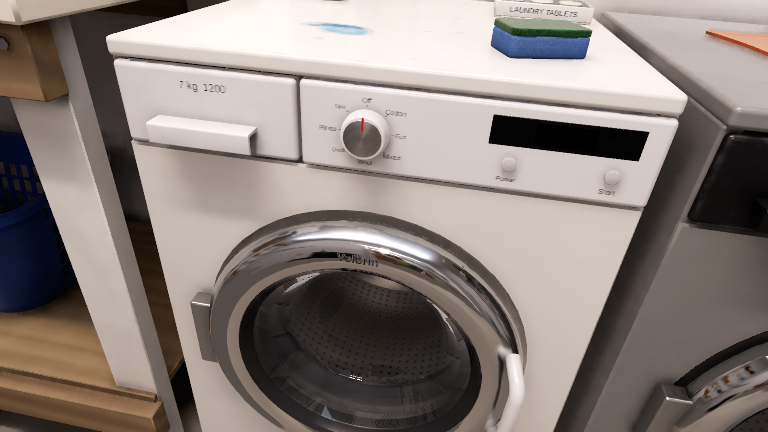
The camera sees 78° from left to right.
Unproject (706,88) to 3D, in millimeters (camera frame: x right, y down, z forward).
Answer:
(323, -128, 473)

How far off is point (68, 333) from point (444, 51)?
0.966 meters

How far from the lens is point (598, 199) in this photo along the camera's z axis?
503 millimetres

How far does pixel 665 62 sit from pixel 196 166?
0.588 meters

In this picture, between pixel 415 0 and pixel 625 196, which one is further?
pixel 415 0

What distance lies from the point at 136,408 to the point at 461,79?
2.731ft

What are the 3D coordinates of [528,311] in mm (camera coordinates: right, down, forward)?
(184, 122, 602)

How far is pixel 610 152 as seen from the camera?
1.555 ft

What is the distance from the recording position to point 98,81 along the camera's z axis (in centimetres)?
119.2

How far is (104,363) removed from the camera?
3.060ft

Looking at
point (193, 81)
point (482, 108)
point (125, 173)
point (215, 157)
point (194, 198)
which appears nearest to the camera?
point (482, 108)

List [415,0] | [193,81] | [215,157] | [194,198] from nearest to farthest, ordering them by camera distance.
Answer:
[193,81] < [215,157] < [194,198] < [415,0]

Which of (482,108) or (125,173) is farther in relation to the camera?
(125,173)

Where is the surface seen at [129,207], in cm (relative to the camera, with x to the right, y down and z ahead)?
(-75.0, -2.5, 139.0)

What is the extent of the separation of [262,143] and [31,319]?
0.843 meters

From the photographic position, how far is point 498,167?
50.4 cm

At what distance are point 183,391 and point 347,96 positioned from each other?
3.071 feet

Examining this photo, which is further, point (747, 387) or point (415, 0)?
point (415, 0)

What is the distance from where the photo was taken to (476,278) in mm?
560

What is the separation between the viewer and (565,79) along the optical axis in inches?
18.13

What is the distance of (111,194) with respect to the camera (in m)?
0.682

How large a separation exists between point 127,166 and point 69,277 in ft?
1.169

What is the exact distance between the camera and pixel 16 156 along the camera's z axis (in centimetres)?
119.5
